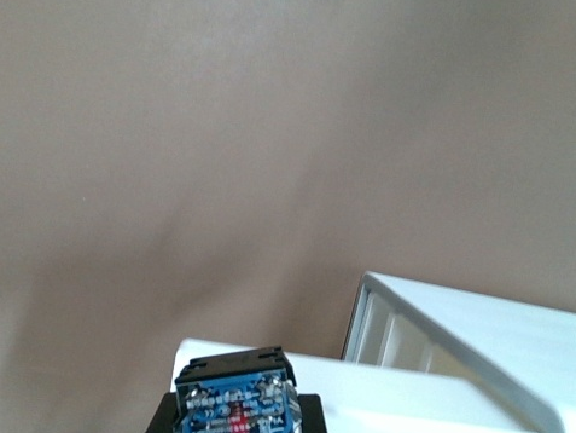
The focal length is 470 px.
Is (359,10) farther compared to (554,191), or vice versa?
(554,191)

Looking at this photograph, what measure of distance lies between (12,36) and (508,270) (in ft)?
1.679

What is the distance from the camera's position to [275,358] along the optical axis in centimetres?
15.2

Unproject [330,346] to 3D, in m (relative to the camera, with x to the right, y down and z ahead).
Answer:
(0.042, 0.131, 0.466)

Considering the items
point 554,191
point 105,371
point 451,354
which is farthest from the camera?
point 554,191

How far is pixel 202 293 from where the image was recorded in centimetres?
44.4

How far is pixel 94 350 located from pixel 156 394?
0.075 m

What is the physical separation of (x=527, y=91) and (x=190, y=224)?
34.5 cm

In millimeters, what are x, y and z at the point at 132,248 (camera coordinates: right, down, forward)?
(-146, 30, 431)

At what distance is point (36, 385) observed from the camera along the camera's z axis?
17.08 inches

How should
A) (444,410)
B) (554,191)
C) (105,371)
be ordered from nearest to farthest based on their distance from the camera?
(444,410) → (105,371) → (554,191)

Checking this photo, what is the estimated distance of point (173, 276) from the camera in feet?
1.439

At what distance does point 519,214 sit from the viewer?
1.557ft

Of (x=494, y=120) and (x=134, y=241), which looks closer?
(x=134, y=241)

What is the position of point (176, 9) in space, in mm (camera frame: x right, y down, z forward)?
(-97, -179, 412)

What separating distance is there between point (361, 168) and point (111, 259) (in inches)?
9.84

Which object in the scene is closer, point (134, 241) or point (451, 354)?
point (451, 354)

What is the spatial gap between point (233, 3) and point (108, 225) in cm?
22.7

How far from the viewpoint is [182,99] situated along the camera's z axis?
422 millimetres

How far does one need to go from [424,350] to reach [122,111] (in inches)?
12.53

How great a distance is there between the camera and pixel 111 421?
1.468 ft

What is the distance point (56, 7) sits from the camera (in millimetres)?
399

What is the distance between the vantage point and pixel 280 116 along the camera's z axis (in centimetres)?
43.4
